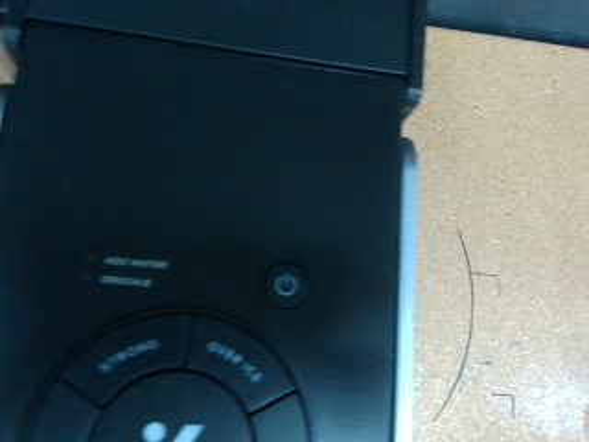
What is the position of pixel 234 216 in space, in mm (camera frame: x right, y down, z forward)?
(-18, -1, 150)

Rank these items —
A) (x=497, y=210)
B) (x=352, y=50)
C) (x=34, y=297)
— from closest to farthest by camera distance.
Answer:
1. (x=34, y=297)
2. (x=352, y=50)
3. (x=497, y=210)

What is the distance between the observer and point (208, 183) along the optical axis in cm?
15.1

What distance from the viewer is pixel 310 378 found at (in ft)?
0.471

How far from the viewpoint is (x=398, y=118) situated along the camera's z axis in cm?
16.5

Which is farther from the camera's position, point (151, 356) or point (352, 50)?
point (352, 50)

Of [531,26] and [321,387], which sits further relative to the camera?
[531,26]

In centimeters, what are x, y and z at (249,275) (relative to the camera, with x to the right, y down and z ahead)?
(-1.4, 1.4, 14.7)

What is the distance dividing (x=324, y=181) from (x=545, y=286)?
0.401 metres

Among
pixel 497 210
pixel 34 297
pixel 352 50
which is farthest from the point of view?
pixel 497 210

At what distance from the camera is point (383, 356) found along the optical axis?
0.148 m

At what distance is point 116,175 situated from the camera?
147mm

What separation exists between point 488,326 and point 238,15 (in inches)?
15.31

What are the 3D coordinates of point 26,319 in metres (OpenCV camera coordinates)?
(-0.066, 0.024, 0.136)

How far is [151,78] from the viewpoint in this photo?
0.509 feet

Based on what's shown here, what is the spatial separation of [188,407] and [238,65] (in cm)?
9.3

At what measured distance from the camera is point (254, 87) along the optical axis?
0.159 metres

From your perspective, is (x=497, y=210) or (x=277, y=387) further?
(x=497, y=210)

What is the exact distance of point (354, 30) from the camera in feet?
0.555

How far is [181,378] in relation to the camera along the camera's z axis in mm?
137

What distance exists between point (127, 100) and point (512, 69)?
47.0 cm

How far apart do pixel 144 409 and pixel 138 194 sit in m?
0.053

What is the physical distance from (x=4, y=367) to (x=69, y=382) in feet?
0.050
